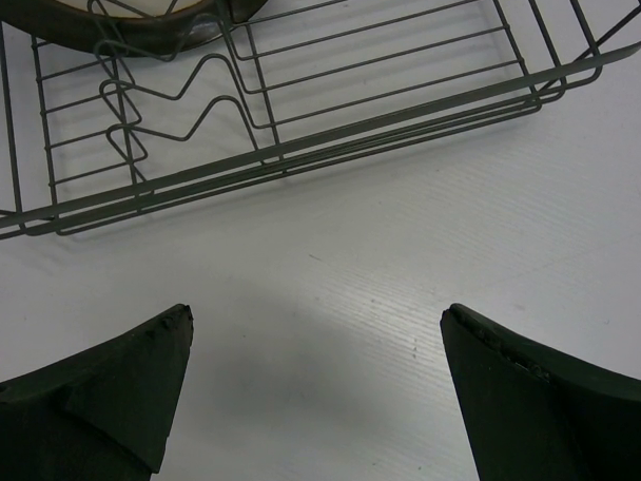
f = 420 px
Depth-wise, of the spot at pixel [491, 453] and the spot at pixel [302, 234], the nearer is the spot at pixel [491, 453].
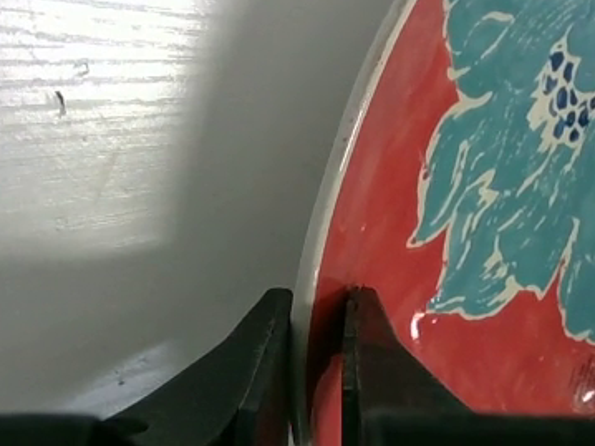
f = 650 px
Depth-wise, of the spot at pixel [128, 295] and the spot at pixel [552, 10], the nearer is the spot at pixel [128, 295].
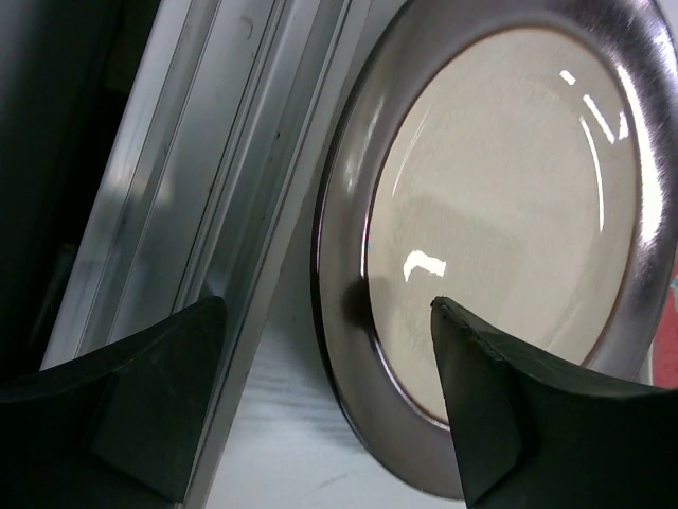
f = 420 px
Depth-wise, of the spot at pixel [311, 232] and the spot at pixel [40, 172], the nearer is the spot at pixel [40, 172].
